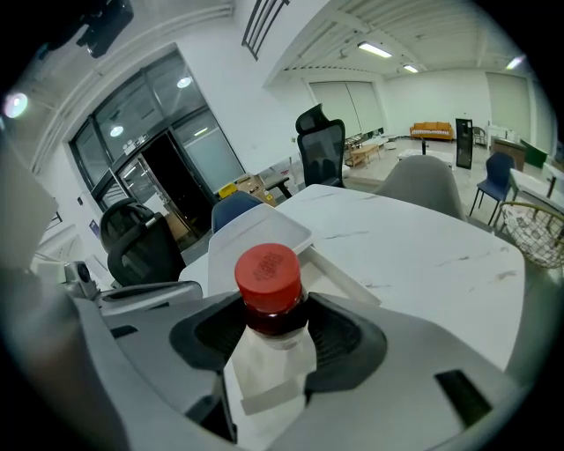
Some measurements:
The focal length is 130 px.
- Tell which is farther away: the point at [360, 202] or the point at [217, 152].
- The point at [217, 152].
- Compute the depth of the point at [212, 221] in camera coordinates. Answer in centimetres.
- ~89.6cm.
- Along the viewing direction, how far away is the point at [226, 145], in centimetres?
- ~245.4cm.
